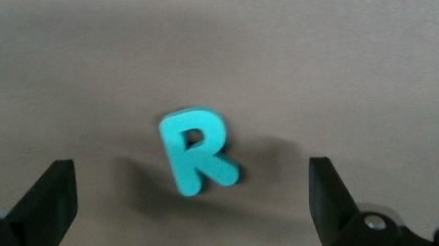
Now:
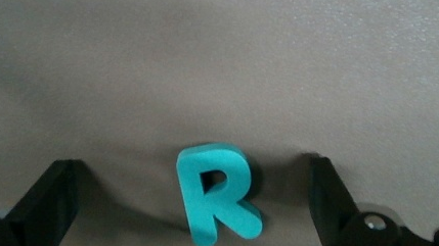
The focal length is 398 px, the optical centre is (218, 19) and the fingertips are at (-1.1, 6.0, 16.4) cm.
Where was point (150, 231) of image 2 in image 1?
[146, 188]
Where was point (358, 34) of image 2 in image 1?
[310, 1]
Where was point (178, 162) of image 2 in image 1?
[161, 124]
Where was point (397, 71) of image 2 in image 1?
[347, 32]
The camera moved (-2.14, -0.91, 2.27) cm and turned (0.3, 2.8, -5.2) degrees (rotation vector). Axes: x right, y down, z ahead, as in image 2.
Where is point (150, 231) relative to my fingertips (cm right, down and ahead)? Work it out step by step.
In image 1: (146, 188)
Lens distortion: small
With the camera's turn undone = (146, 188) rotated by (-0.3, -2.8, 5.2) degrees = (110, 184)
Parallax in y = 184 − 231 = -47 px
Pixels from centre = 184 − 19 = 165 px
Depth = (focal length × move down − pixels from centre × move ahead) ÷ parallax = (398 × (-0.91) − 165 × 2.27) ÷ (-47) = (-362.18 − 374.55) ÷ (-47) = -736.73 ÷ (-47) = 15.7 cm
Right of the camera = (x − centre x) × depth ÷ focal length = (150 − 218) × 15.7 ÷ 398 = -2.7 cm
Down from the camera = (y − centre y) × depth ÷ focal length = (231 − 19) × 15.7 ÷ 398 = 8.4 cm
From the fingertips = (right, down, depth) − fingertips = (-2.7, 8.4, 15.7) − (-1.1, 6.0, 16.4) = (-1.6, 2.4, -0.7) cm
Between the fingers? no
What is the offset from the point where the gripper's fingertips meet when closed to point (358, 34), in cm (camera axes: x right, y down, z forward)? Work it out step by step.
In image 1: (310, 1)
Lens distortion: small
With the camera's turn undone = (310, 1) rotated by (-0.3, -2.8, 5.2) degrees = (291, 11)
Parallax in x = 291 − 358 = -67 px
Pixels from centre = 291 − 218 = 73 px
Depth = (focal length × move right − pixels from centre × move ahead) ÷ parallax = (398 × (-2.14) − 73 × 2.27) ÷ (-67) = (-851.72 − 165.71) ÷ (-67) = -1017.43 ÷ (-67) = 15.2 cm
Right of the camera = (x − centre x) × depth ÷ focal length = (358 − 218) × 15.2 ÷ 398 = 5.3 cm
Down from the camera = (y − centre y) × depth ÷ focal length = (34 − 19) × 15.2 ÷ 398 = 0.6 cm
From the fingertips = (right, down, depth) − fingertips = (5.3, 0.6, 15.2) − (-1.1, 6.0, 16.4) = (6.4, -5.4, -1.2) cm
Between the fingers? no
